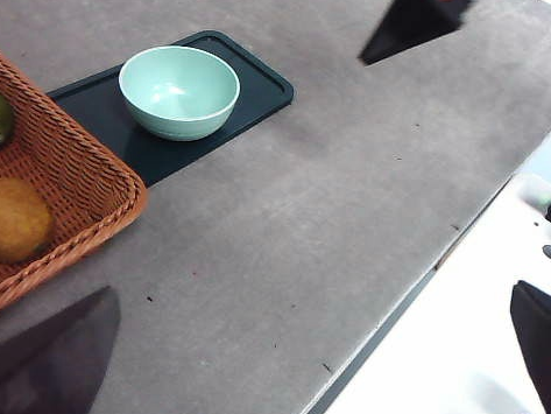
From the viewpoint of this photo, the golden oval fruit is 408mm away.
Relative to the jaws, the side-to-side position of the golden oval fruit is 237mm left.
